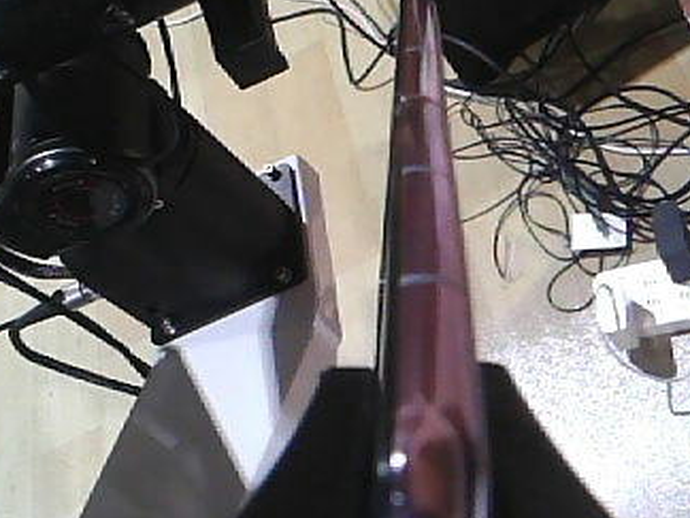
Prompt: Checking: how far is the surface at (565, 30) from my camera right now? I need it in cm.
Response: 156.7 cm.

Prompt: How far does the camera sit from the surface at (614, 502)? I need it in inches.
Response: 47.7 in.

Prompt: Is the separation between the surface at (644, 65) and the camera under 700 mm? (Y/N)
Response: N.

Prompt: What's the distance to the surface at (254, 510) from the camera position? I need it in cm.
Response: 8.7 cm.

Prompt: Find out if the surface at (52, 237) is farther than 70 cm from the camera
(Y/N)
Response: N.

